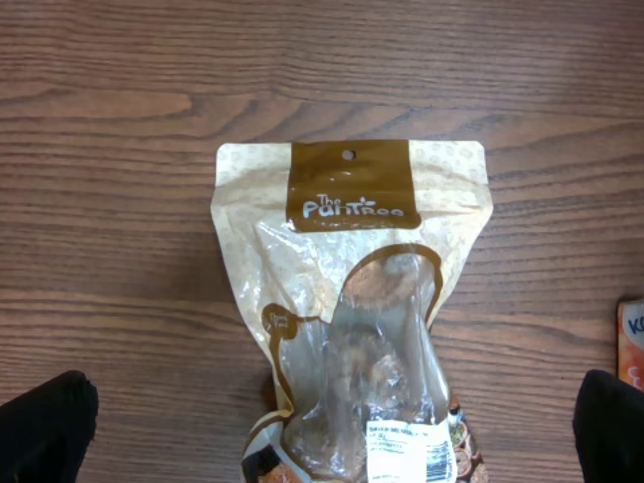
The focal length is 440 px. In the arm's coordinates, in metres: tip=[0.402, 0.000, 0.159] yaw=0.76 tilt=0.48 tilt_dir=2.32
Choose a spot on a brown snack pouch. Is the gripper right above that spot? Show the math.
Brown snack pouch: at (353, 216)
Going straight down, the gripper lands at: (322, 311)
Gap right in the picture ≈ 0.016 m
Gap up in the picture ≈ 0.050 m
Picture right, in the arm's axes = (cos(yaw), sin(yaw)) = (cos(0.76), sin(0.76)) = (0.725, 0.689)
Picture up, in the arm's axes = (-sin(yaw), cos(yaw)) = (-0.689, 0.725)
Move = gap right × picture right + gap up × picture up = 0.016 × (0.725, 0.689) + 0.050 × (-0.689, 0.725) = (-0.023, 0.047) m
Target = tip + move = (0.402, 0.000) + (-0.023, 0.047) = (0.379, 0.047) m
Distance to move = √((-0.023)² + 0.047²) = 0.052 m
Lined up (within 0.02 m)? 0.052 ≥ 0.02, so no
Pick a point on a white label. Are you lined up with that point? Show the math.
White label: at (409, 448)
Going straight down, the gripper lands at: (322, 311)
Gap right in the picture ≈ 0.047 m
Gap up in the picture ≈ -0.072 m
Picture right, in the arm's axes = (cos(yaw), sin(yaw)) = (cos(0.76), sin(0.76)) = (0.725, 0.689)
Picture up, in the arm's axes = (-sin(yaw), cos(yaw)) = (-0.689, 0.725)
Move = gap right × picture right + gap up × picture up = 0.047 × (0.725, 0.689) + (-0.072) × (-0.689, 0.725) = (0.084, -0.020) m
Target = tip + move = (0.402, 0.000) + (0.084, -0.020) = (0.486, -0.020) m
Distance to move = √(0.084² + (-0.020)²) = 0.086 m
Lined up (within 0.02 m)? 0.086 ≥ 0.02, so no
